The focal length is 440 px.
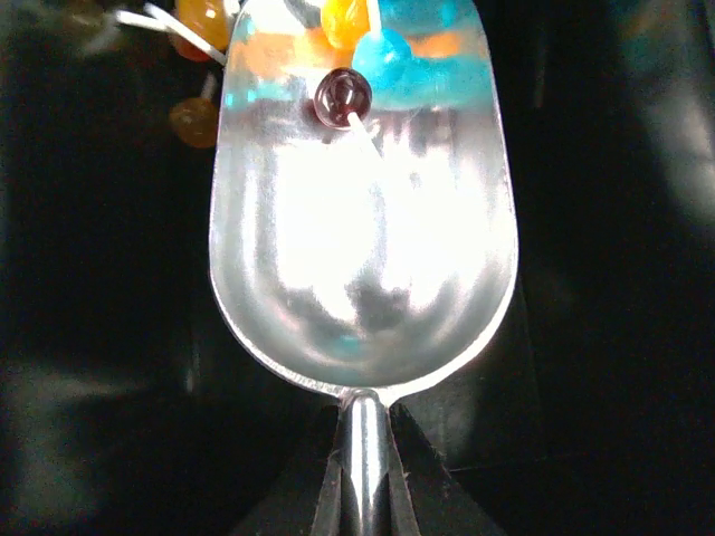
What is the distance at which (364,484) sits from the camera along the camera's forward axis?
69 millimetres

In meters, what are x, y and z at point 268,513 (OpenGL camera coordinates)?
(-0.012, -0.031, -0.055)

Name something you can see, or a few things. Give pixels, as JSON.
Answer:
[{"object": "shiny silver metal scoop", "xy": [364, 258]}]

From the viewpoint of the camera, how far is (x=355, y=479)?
0.227ft

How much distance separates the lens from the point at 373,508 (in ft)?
0.222

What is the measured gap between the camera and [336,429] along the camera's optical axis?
80 millimetres

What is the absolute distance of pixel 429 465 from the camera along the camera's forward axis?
0.066 metres

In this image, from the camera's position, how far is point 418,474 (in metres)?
0.064

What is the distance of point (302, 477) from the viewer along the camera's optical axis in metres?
0.063

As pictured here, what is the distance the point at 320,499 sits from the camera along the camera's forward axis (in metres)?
0.059
